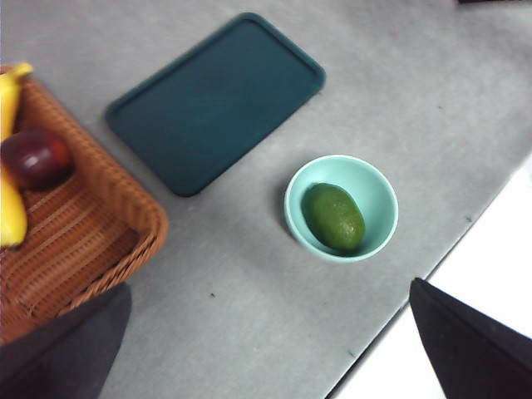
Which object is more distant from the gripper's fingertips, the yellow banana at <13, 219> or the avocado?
yellow banana
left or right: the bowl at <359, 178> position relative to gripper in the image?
right
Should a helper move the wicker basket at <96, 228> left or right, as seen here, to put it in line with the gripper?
right
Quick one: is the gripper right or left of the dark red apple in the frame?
right
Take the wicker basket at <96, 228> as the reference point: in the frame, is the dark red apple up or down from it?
up
